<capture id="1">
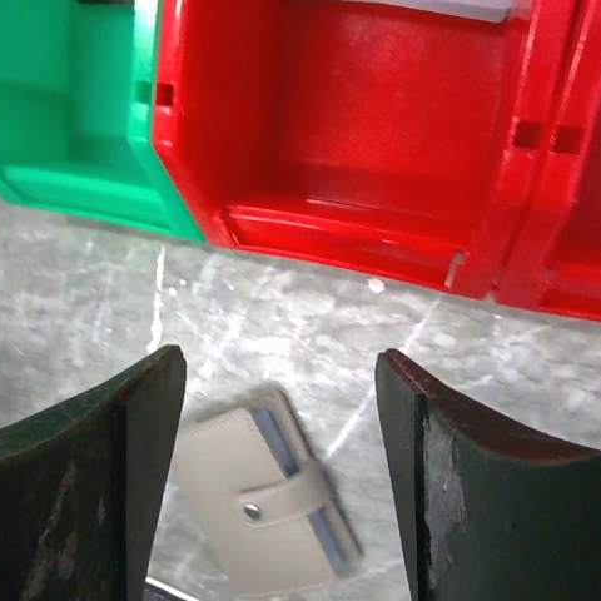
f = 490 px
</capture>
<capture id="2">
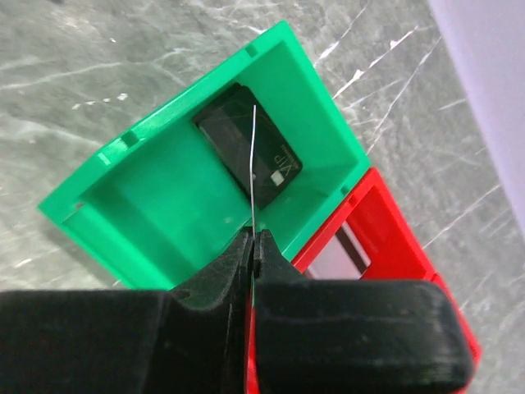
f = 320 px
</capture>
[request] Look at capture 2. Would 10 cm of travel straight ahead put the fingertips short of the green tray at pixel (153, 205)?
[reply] nope
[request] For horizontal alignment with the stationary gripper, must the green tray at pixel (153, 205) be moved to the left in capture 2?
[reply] nope
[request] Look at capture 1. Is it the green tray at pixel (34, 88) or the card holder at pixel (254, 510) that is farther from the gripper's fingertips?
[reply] green tray
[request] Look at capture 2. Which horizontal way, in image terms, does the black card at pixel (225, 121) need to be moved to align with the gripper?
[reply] right
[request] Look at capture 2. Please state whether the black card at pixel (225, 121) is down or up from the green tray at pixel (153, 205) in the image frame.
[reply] up
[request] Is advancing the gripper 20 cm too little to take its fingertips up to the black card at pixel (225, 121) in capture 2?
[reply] nope
